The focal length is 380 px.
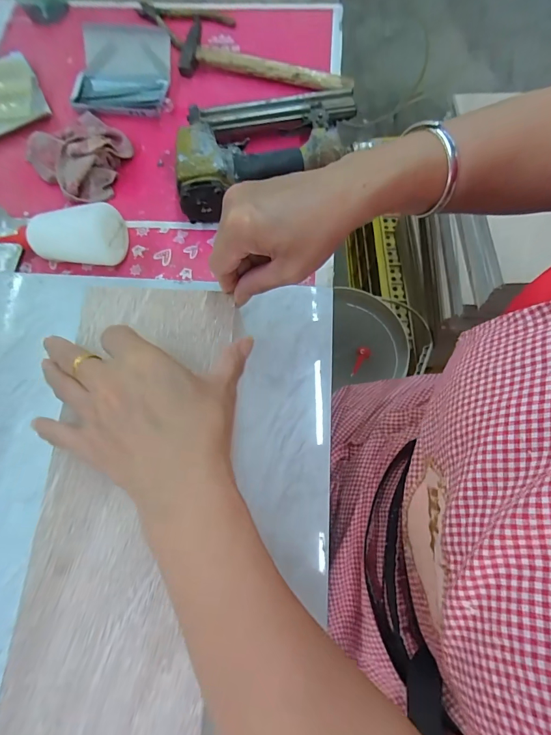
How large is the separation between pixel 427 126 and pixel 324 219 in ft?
0.337

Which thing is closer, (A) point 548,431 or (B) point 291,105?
(A) point 548,431

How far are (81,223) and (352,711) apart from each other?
457 millimetres

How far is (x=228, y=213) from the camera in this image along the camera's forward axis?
253 millimetres

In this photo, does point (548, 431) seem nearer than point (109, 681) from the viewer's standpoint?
Yes

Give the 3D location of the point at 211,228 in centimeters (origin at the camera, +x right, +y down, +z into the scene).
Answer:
(-7.8, -17.0, 46.4)

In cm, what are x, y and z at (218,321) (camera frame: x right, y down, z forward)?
(-4.7, -3.8, 31.3)

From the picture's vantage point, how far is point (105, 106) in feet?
1.713

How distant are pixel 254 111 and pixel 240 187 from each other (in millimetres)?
294

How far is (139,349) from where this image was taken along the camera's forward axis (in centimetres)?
23.9

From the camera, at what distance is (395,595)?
30.3 centimetres

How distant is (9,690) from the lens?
0.763 ft

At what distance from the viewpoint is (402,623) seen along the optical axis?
29.5cm

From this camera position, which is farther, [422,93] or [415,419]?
[422,93]

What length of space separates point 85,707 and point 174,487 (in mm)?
164

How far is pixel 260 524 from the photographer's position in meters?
0.334

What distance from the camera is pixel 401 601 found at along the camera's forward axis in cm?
29.9

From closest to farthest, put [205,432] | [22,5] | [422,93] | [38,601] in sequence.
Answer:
[205,432]
[38,601]
[22,5]
[422,93]

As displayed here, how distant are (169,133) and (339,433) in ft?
1.513

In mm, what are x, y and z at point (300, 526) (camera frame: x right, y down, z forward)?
(23, 144, 342)

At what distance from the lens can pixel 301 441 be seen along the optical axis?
37.0cm

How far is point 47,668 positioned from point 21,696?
0.060ft

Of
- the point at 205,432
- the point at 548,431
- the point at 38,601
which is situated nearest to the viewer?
the point at 548,431
